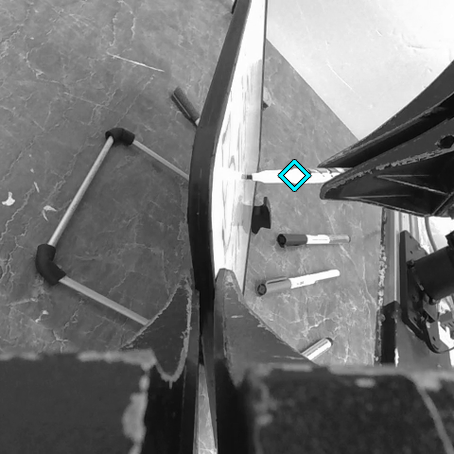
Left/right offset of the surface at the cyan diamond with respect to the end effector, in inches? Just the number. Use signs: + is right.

+2.1

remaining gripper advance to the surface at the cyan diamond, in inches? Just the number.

4.5

